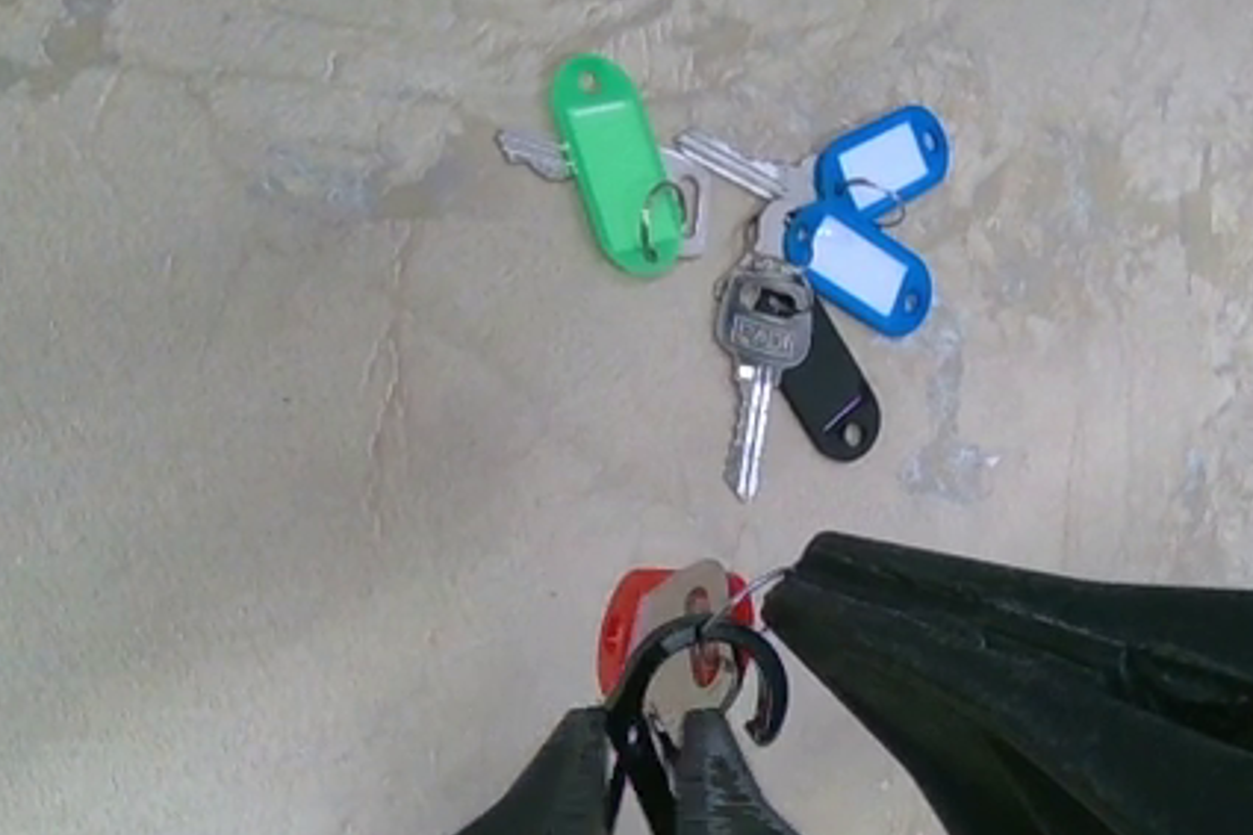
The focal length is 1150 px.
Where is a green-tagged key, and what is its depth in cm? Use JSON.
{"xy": [632, 205], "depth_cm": 25.2}
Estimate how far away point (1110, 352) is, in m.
0.351
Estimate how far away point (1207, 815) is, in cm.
9.8
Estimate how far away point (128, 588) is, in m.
0.202
